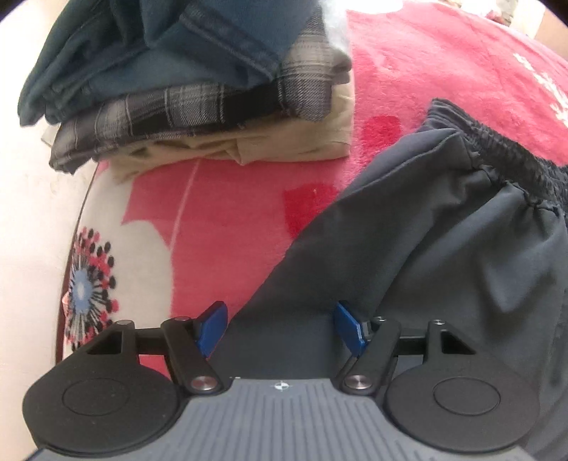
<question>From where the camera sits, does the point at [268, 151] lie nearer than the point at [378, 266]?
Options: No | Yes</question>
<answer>No</answer>
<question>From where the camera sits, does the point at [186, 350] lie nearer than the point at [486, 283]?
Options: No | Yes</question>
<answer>Yes</answer>
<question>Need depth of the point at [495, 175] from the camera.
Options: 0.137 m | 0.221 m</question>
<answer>0.137 m</answer>
